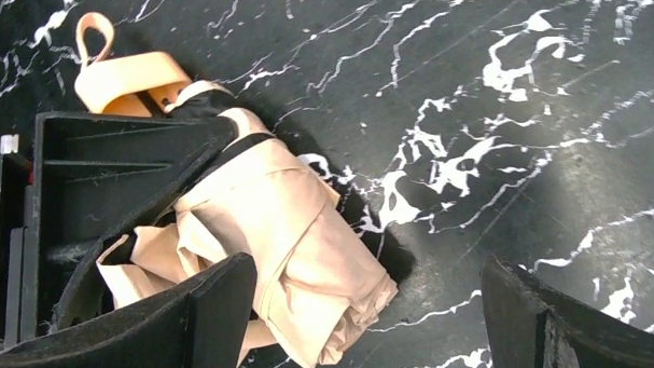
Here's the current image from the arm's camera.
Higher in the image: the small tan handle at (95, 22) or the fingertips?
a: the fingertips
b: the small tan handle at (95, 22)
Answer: b
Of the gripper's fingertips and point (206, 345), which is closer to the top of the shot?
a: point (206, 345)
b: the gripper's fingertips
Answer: b
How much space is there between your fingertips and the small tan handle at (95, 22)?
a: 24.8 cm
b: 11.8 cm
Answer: a
